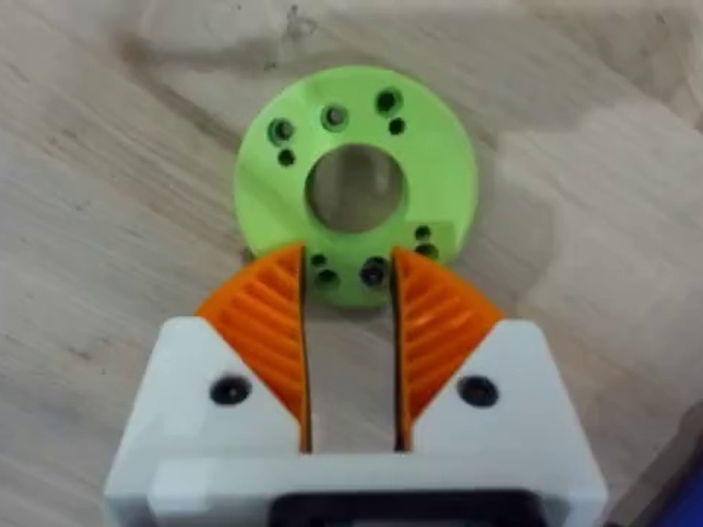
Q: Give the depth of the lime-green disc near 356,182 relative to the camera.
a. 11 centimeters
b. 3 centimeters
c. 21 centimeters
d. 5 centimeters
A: c
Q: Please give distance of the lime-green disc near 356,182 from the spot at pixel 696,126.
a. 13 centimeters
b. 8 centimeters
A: a
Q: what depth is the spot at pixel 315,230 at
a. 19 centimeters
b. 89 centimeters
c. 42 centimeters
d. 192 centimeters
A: a
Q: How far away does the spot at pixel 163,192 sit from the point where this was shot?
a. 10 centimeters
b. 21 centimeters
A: b
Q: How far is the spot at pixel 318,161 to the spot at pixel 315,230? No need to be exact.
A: 3 centimeters
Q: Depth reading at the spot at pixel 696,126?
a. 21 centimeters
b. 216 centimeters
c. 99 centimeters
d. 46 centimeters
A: a
